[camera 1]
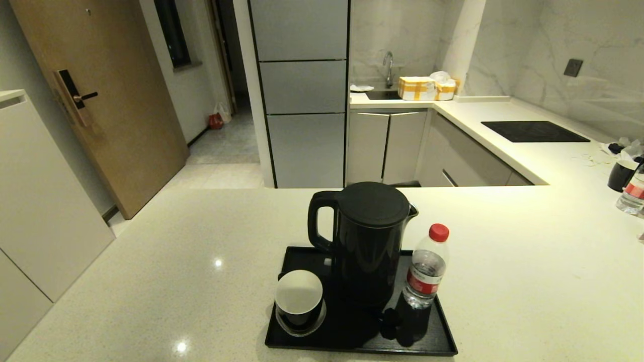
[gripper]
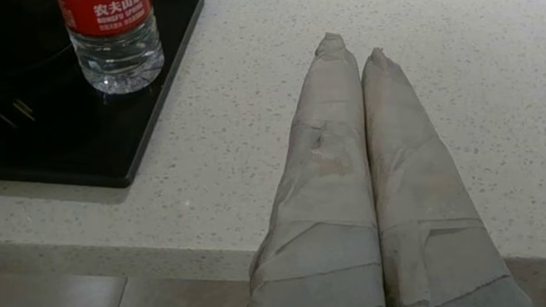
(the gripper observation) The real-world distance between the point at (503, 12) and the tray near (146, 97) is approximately 0.34 meters.
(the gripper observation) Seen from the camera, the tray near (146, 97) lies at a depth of 0.43 meters.
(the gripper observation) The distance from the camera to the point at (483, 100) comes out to 0.42 meters.
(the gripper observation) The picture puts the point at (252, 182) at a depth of 0.38 meters.
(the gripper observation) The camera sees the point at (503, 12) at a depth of 0.49 meters.
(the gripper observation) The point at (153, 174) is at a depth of 0.39 meters.
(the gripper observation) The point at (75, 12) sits 0.38 meters from the camera.
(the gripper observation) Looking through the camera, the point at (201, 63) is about 0.46 meters away.
